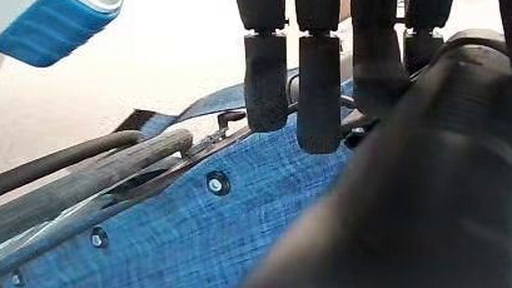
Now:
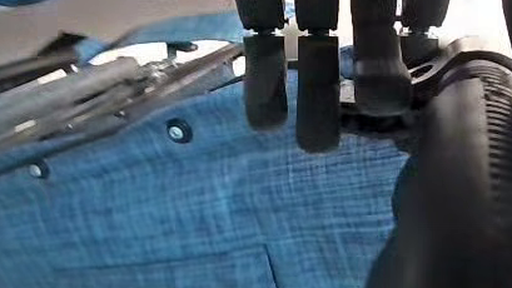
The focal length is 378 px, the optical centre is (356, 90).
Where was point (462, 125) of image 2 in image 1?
moved
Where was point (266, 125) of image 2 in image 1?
moved
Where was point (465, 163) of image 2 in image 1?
on the gripper
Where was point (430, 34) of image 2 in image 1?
moved
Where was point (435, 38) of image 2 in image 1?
moved
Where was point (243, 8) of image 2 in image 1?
on the gripper
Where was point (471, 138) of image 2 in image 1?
moved
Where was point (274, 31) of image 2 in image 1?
moved
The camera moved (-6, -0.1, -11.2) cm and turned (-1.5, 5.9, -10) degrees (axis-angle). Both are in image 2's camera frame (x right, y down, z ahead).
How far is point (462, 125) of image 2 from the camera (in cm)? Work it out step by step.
Match in image 1: it moved, so can't triangulate
Estimated depth ≈ 7.0 cm
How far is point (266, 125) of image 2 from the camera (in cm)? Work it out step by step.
Match in image 1: it moved, so can't triangulate
Estimated depth ≈ 12.6 cm
